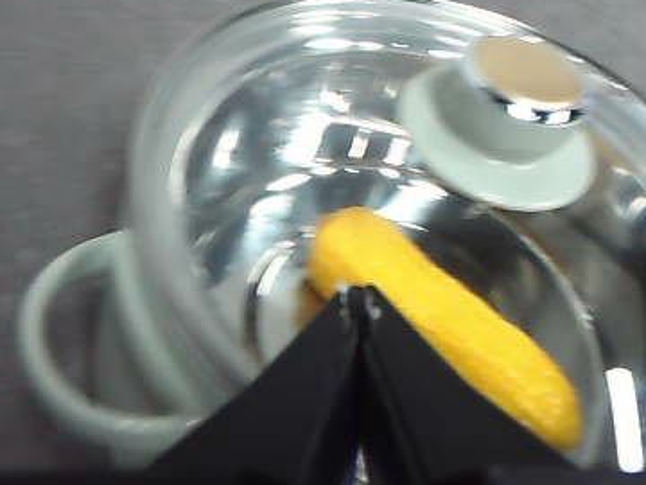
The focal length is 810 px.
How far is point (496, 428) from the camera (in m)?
0.087
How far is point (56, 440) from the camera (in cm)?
33.5
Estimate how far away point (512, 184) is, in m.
0.260
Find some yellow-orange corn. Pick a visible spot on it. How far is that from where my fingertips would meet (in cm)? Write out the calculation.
Where the fingertips would meet: at (357, 313), depth ≈ 13.3 cm
Yellow-orange corn: at (444, 318), depth ≈ 32.1 cm
Forward = object depth - fingertip depth = 32.1 - 13.3 = 18.8 cm
Right of the fingertips ≈ 3.4 cm
Down from the fingertips ≈ 4.0 cm
Distance = √(forward² + right² + down²) = √(18.8² + 3.4² + 4.0²) = 19.5 cm
